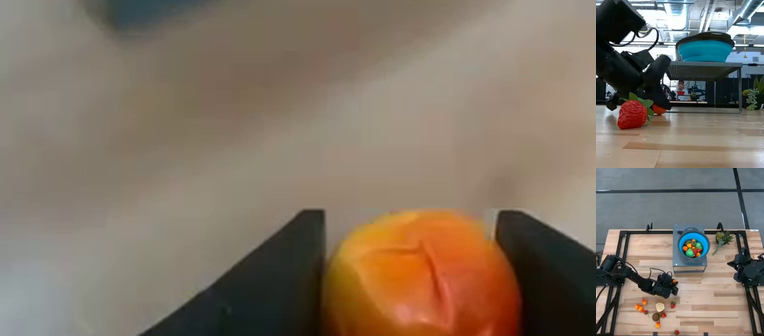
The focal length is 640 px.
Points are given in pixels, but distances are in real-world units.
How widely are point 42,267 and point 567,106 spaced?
0.116 meters

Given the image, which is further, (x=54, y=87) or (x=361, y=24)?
(x=361, y=24)

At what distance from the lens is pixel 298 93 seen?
0.126 m

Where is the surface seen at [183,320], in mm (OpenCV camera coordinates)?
(-12, 16, 69)

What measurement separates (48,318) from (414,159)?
7.0cm

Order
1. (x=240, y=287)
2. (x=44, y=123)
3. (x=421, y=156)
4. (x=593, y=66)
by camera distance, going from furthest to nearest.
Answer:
1. (x=593, y=66)
2. (x=421, y=156)
3. (x=44, y=123)
4. (x=240, y=287)

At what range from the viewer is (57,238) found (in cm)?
9.7

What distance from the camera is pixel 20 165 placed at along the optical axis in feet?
0.330

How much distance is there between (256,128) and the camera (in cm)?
12.0

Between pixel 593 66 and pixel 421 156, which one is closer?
pixel 421 156

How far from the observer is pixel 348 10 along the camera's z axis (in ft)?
0.458

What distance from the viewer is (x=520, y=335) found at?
0.293 ft

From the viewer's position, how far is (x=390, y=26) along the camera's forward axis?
5.55 inches

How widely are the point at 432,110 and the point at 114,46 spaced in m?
0.064

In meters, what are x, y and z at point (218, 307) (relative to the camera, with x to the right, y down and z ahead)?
(-0.008, 0.015, 0.071)

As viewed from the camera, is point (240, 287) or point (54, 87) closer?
point (240, 287)

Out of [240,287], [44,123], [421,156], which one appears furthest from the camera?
[421,156]

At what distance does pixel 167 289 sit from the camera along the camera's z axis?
0.318 feet

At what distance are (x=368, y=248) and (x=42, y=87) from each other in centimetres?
6.3

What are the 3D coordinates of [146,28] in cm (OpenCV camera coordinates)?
(-2.8, -2.7, 12.3)

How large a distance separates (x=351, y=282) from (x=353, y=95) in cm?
5.3

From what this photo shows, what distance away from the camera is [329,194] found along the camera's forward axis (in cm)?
11.8
